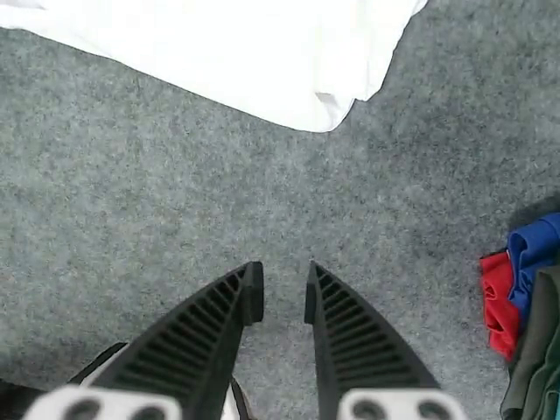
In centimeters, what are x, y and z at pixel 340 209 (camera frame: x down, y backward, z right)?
(-0.1, -23.4, 3.1)

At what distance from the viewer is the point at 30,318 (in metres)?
0.249

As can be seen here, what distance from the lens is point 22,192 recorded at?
0.736 feet

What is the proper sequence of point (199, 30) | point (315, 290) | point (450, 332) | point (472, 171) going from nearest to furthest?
1. point (315, 290)
2. point (199, 30)
3. point (472, 171)
4. point (450, 332)

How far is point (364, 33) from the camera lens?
0.202m

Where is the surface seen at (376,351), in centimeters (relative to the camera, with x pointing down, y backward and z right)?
(3.2, -9.1, 2.0)

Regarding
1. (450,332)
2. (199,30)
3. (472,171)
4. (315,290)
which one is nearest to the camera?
(315,290)

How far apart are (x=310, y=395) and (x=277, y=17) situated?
0.782 ft

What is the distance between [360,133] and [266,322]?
132 mm

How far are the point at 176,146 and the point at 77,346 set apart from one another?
14.8 cm

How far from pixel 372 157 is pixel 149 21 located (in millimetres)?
136

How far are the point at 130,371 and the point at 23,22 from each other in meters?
0.195

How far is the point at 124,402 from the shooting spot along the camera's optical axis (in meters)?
0.072

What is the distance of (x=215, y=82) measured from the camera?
20.9cm

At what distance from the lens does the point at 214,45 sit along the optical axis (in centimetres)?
20.3

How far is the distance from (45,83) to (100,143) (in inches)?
1.55

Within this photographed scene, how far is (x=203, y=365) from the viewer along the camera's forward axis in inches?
3.49

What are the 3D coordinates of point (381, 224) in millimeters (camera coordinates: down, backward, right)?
(8, -237, 56)

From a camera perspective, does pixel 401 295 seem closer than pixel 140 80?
No

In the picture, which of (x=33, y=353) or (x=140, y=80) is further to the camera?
(x=33, y=353)

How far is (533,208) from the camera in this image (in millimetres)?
235

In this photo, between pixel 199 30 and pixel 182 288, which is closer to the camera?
pixel 199 30

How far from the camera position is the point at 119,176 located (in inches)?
8.82
